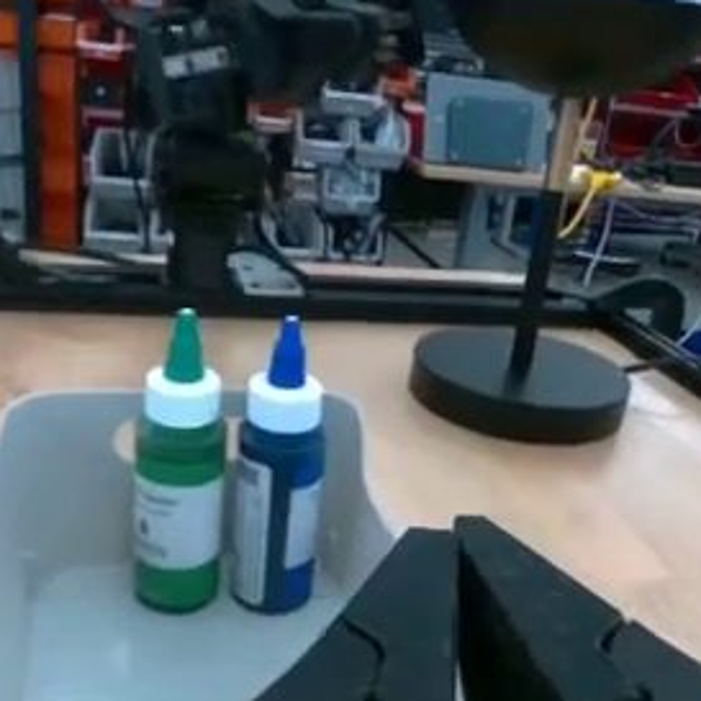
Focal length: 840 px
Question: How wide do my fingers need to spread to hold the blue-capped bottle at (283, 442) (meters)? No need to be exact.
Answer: around 0.03m

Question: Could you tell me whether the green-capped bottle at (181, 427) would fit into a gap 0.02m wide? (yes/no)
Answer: no

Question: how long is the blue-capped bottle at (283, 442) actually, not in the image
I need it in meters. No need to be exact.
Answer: around 0.12m

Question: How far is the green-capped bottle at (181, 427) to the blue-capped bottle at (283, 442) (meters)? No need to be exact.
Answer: around 0.04m

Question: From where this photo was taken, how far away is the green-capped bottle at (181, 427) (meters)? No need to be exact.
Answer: around 0.30m

